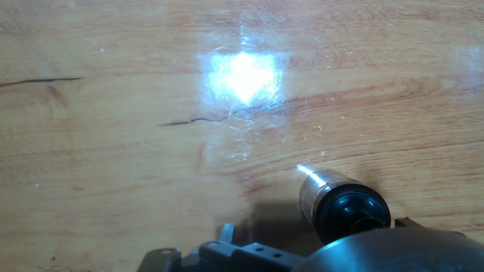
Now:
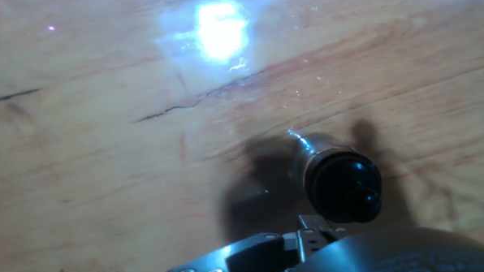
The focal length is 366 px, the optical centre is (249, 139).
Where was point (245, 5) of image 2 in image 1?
[286, 38]
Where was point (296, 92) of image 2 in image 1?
[319, 127]
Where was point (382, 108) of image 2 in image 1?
[401, 159]
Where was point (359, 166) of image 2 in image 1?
[371, 200]
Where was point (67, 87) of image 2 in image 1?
[107, 81]
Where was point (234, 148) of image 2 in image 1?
[249, 169]
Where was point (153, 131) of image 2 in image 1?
[176, 138]
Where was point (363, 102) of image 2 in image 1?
[382, 149]
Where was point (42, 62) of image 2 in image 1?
[90, 55]
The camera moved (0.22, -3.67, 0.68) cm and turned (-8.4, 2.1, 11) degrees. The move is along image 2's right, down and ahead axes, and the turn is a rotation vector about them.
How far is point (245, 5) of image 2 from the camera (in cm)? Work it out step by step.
In image 1: (286, 38)
Lens distortion: small
Without the rotation = (286, 38) rotated by (8.4, -2.1, -11) degrees = (248, -26)
Parallax in y = -26 - 5 = -31 px
Pixels from centre = -26 - 139 = -165 px
Depth = (focal length * move down - pixels from centre * move ahead) / parallax = (366 * (-3.67) - (-165) * 0.68) / (-31) = (-1343.22 - (-112.2)) / (-31) = -1231.02 / (-31) = 39.7 cm
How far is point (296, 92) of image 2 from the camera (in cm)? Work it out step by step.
In image 1: (319, 127)
Lens distortion: small
Without the rotation = (319, 127) rotated by (8.4, -2.1, -11) degrees = (298, 61)
Parallax in y = 61 - 92 = -31 px
Pixels from centre = 61 - 139 = -78 px
Depth = (focal length * move down - pixels from centre * move ahead) / parallax = (366 * (-3.67) - (-78) * 0.68) / (-31) = (-1343.22 - (-53.04)) / (-31) = -1290.18 / (-31) = 41.6 cm
